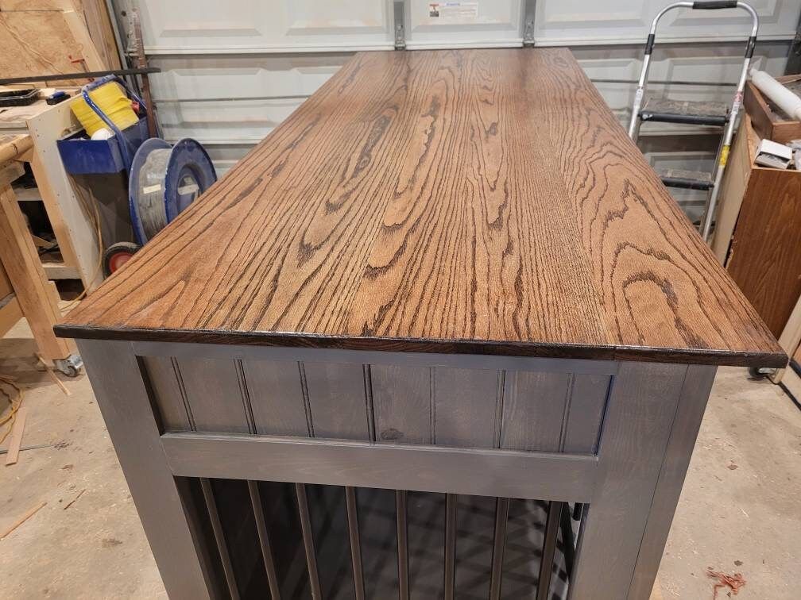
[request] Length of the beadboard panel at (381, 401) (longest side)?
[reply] About 0.57 metres.
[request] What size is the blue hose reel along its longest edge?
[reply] About 0.31 metres.
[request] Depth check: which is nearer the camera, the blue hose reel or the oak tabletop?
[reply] The oak tabletop.
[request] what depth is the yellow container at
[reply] About 2.23 metres.
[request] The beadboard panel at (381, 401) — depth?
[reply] About 0.98 metres.
